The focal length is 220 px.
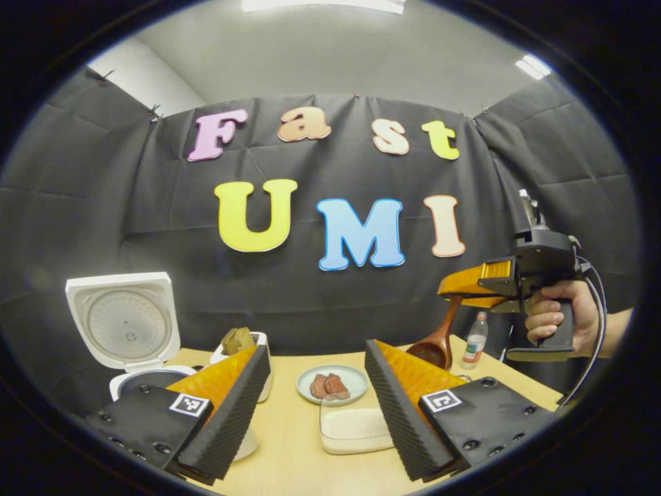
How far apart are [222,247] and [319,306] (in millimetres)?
486

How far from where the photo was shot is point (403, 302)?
35.17 inches

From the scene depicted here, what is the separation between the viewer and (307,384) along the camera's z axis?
56.5cm

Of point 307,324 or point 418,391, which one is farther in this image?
point 307,324

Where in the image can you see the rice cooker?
(127,323)

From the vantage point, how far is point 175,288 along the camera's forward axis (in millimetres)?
783

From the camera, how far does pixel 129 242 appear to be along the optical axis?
739 mm

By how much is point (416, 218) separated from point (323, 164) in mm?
483

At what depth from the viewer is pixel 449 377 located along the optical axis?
82 millimetres

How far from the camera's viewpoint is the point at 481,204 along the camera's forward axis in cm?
84.8

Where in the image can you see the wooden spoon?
(437, 345)

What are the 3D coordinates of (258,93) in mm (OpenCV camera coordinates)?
(-827, -2186, 1962)

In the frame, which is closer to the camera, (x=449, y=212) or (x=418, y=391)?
(x=418, y=391)

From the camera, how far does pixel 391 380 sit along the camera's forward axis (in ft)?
0.291

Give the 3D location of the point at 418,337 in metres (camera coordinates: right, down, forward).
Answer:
(0.421, 0.472, 0.894)

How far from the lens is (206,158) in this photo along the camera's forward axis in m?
0.860

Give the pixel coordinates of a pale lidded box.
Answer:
(352, 430)

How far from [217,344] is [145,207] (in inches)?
32.89

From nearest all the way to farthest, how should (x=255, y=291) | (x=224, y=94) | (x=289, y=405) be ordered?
(x=289, y=405), (x=255, y=291), (x=224, y=94)

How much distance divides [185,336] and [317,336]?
62.4 cm
